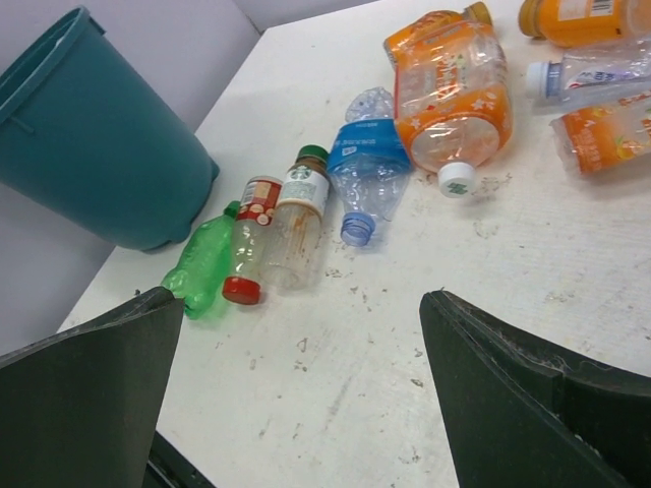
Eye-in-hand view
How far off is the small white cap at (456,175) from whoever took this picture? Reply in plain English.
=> From where the picture was taken, the small white cap at (456,175) is about 36.8 centimetres away.
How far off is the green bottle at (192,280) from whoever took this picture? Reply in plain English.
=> From where the picture was taken, the green bottle at (192,280) is about 48.7 centimetres away.
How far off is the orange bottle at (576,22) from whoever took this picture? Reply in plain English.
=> From where the picture was taken, the orange bottle at (576,22) is about 39.7 centimetres away.
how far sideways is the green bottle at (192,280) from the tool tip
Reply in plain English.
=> The lateral move that lines the hand up with the green bottle at (192,280) is 12.4 centimetres to the left.
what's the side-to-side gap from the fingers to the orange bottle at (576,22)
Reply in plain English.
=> Relative to the jaws, the side-to-side position of the orange bottle at (576,22) is 24.7 centimetres to the right.
